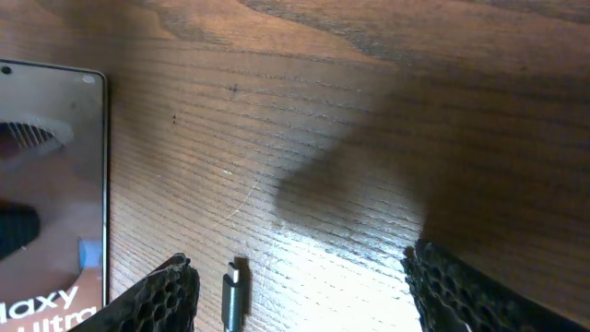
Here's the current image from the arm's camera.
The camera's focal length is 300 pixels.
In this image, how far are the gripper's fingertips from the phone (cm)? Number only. 14.4
